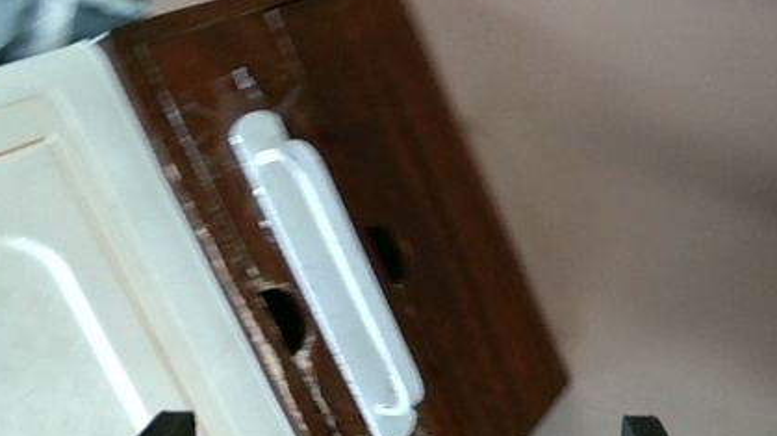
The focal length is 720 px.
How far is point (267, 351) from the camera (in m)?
0.38
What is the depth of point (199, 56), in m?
0.38
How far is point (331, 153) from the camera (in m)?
0.43
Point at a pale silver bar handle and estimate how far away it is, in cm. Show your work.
Position in the image: (286, 171)
Edge pixels: (256, 112), (411, 431)
Apparent size = sqrt((411 - 256)**2 + (431 - 112)**2) = 355 px
Physical size ~ 20.8 cm
Distance = focal length * physical size / apparent size = 720 * 20.8 / 355 = 42.2 cm
